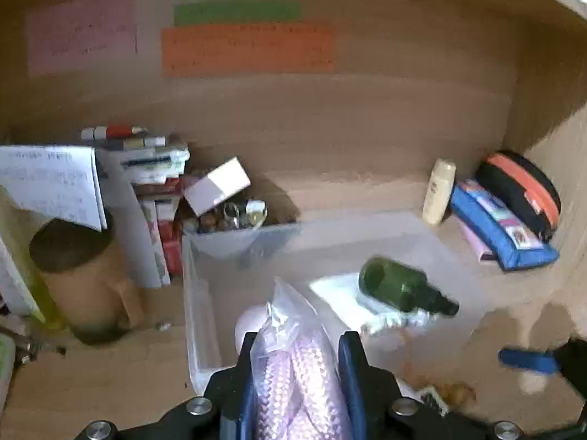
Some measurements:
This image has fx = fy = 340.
### If the green bottle @ (390,282) were shoved straight toward the tan mug, which way would it slide in the camera's view, left or right? Answer in JSON.
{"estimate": "left"}

### If the tan mug is towed to the left on screen, is it being pulled toward the green bottle @ (390,282)? Answer in JSON.
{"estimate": "no"}

